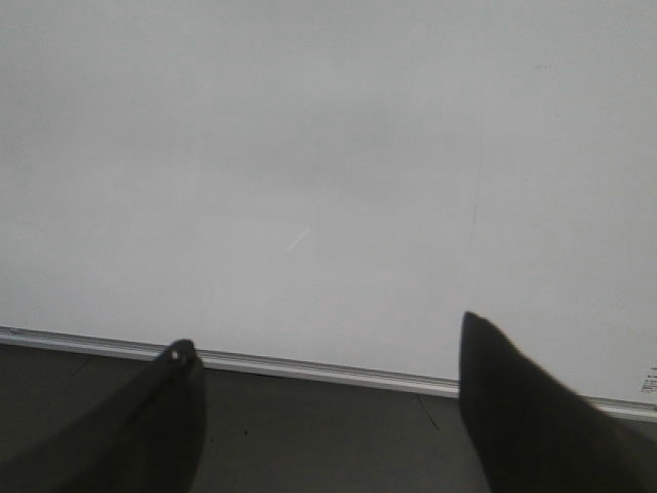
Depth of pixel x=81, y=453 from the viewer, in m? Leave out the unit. 0.071
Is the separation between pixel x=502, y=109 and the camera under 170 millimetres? No
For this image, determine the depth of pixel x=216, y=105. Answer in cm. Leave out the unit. 30.9
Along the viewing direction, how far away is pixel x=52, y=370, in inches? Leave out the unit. 42.7
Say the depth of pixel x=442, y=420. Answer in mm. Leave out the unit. 1037
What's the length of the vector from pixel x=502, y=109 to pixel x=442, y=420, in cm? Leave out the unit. 86.7
